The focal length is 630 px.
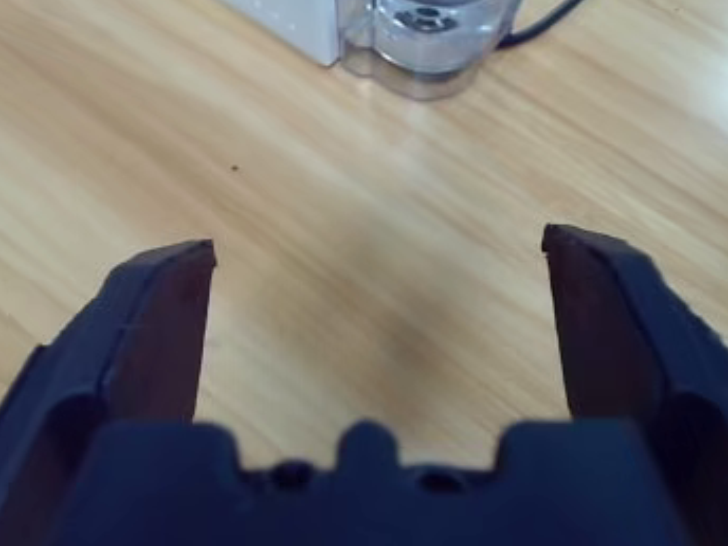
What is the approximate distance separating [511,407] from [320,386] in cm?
8.8

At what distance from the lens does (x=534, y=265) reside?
1.007ft

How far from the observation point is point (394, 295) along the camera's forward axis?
30.3cm

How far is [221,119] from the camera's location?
33.1cm

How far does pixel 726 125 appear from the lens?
328mm

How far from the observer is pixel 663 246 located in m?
0.309

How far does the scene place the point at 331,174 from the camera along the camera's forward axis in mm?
321

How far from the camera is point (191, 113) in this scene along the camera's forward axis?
332 mm

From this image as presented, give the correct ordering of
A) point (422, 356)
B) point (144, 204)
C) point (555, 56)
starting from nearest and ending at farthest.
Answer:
1. point (422, 356)
2. point (144, 204)
3. point (555, 56)

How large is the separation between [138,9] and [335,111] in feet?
0.420

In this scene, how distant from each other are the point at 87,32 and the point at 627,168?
0.980 feet

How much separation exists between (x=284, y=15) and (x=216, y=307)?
0.496 ft

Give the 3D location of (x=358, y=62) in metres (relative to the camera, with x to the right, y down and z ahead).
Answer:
(-0.003, -0.110, 0.328)

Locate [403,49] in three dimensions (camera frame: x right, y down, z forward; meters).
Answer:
(0.019, -0.106, 0.299)

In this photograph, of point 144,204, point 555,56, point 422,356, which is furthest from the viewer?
point 555,56

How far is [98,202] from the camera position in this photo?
31.7 cm

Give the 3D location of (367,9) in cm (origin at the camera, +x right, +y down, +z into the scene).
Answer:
(0.1, -12.0, 28.6)

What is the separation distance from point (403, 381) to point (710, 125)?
0.210m

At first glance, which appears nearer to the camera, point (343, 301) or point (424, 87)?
point (343, 301)

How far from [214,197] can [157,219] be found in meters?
0.030

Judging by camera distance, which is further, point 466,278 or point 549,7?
point 549,7

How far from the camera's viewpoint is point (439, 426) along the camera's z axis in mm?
284
